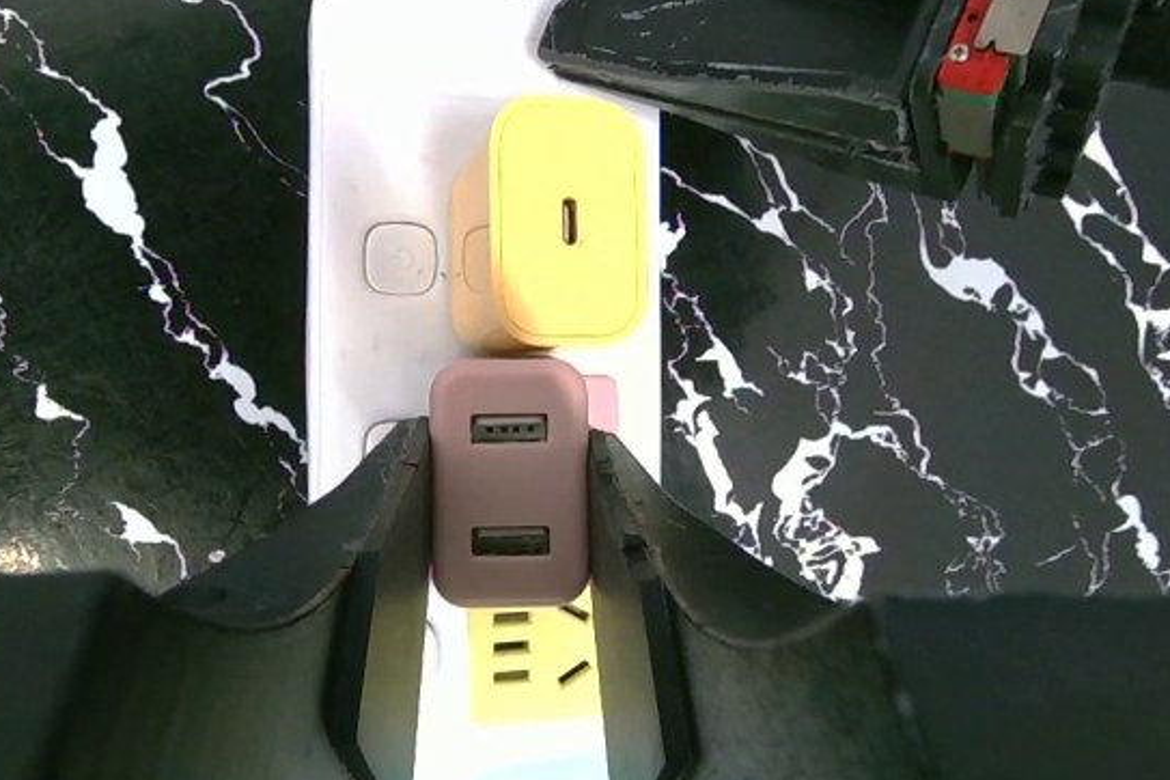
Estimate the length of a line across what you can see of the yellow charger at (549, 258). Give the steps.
True span ≈ 4.2 cm
Edges: (549, 95), (549, 347)
Apparent span = 347 − 95 = 252 px
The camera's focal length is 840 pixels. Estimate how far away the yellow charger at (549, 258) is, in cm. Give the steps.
Depth = focal length × true span / apparent span = 840 × 4.2 / 252 = 14.0 cm
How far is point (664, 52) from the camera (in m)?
0.163
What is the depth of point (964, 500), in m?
0.256
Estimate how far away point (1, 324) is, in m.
0.187
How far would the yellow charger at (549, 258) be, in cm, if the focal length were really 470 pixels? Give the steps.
Depth = focal length × true span / apparent span = 470 × 4.2 / 252 = 7.8 cm
